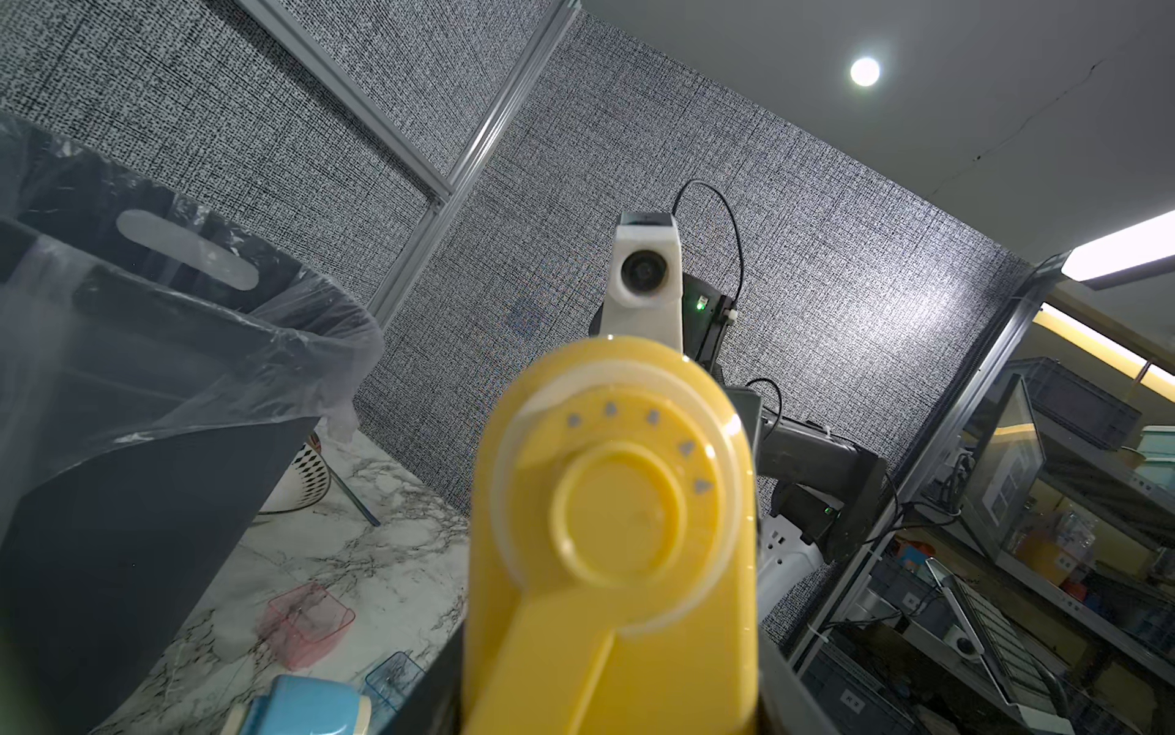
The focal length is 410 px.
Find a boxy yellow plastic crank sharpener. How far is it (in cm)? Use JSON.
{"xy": [617, 531], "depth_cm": 6.2}
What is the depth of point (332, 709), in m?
0.263
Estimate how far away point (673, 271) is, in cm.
18.9
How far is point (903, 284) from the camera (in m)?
0.721
